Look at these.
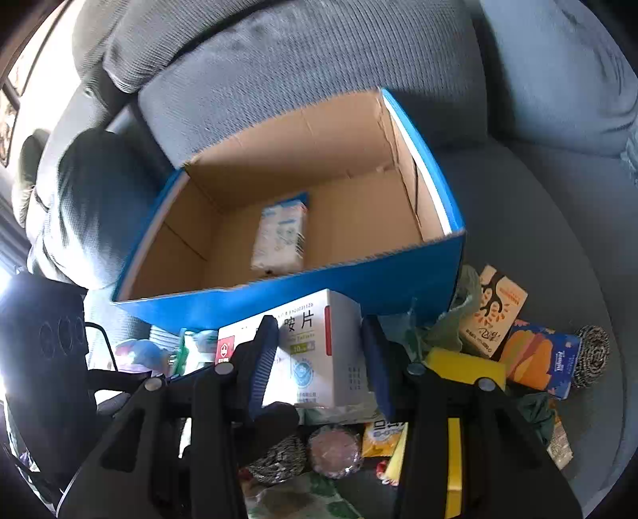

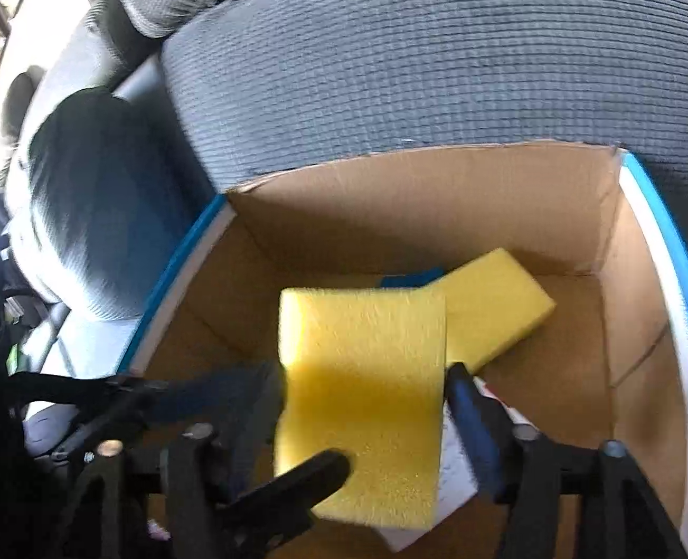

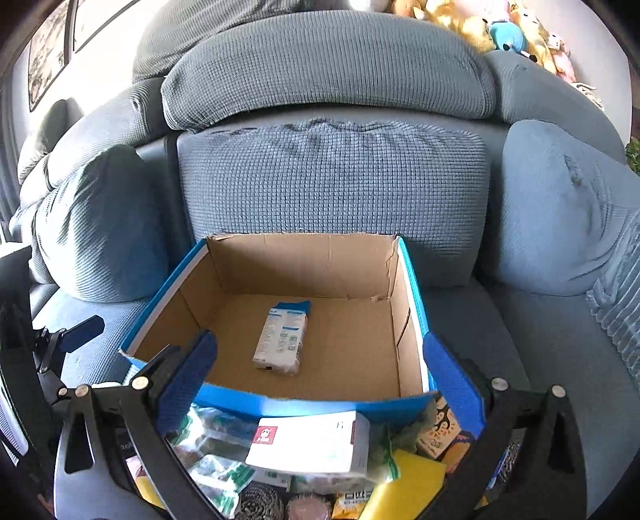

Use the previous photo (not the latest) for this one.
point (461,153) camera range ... 0.176 m
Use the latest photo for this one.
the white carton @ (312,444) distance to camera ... 0.154 m
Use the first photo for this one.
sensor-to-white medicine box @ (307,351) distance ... 0.098 m
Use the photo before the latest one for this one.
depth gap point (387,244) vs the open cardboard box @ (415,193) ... 0.047 m
